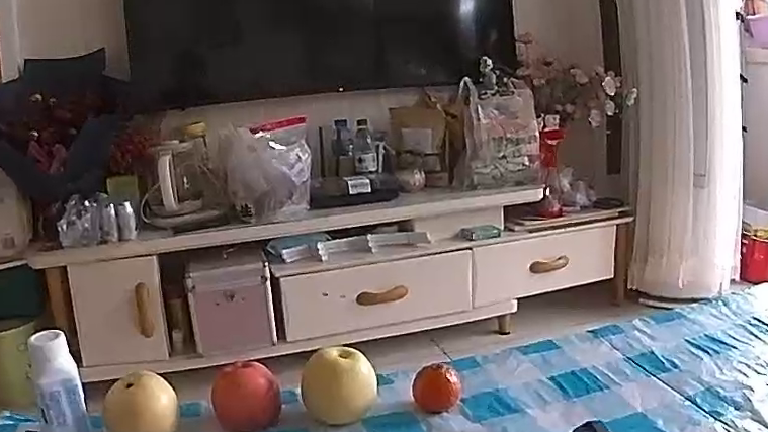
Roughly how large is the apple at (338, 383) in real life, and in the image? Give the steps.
Real size ≈ 8.2 cm
Edges: (338, 346), (338, 425)
Apparent size = 425 - 346 = 79 px
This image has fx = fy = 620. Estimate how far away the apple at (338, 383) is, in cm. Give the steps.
Distance from the camera = focal length * real size / apparent size = 620 * 8.2 / 79 = 64.4 cm
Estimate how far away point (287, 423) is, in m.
0.644
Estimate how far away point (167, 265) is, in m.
1.624
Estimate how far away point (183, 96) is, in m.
1.728
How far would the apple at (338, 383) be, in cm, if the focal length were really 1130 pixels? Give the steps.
Distance from the camera = focal length * real size / apparent size = 1130 * 8.2 / 79 = 117.3 cm
